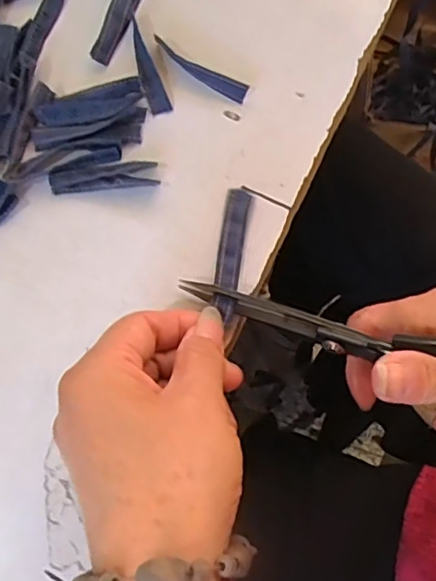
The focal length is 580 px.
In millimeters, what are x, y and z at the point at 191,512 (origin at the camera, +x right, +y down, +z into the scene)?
(-8, 70, 188)

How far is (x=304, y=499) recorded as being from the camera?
64.5 cm

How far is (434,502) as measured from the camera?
1.449ft

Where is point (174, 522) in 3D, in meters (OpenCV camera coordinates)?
(-0.013, 0.072, 0.186)

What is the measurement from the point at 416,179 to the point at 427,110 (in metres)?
0.56

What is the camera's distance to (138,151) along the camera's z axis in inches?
11.98

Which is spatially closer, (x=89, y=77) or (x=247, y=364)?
(x=89, y=77)

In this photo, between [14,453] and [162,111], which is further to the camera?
[162,111]

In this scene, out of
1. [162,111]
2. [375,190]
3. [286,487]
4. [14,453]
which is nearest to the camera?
[14,453]

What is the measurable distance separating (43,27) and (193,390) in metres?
0.22

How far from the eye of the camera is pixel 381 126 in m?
0.83

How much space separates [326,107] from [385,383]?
158 mm

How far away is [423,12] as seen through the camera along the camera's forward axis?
1.12 m

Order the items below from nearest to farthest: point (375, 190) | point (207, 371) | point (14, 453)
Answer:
point (207, 371) < point (14, 453) < point (375, 190)

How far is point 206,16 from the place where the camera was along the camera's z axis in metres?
0.32

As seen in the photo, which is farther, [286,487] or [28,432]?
[286,487]

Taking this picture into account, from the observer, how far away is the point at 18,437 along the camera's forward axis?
0.28 m

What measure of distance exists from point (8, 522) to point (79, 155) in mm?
179

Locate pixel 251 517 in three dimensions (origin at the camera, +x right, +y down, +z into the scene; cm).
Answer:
(3.4, 22.3, 58.3)

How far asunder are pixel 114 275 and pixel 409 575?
1.025 ft

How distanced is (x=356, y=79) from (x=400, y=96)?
32.46 inches

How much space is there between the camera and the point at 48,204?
11.79 inches

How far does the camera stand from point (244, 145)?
0.30 m
